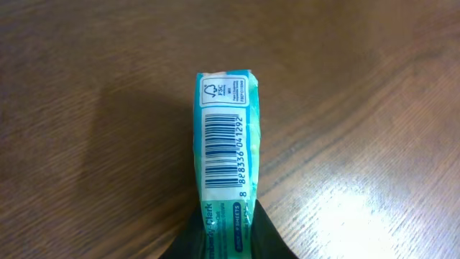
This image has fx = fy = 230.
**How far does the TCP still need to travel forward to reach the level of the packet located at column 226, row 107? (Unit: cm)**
1.0

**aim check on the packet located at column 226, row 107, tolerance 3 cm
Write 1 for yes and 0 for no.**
0

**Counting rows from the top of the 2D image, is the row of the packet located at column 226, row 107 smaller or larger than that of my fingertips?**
smaller

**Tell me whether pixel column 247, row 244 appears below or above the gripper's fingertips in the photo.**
below

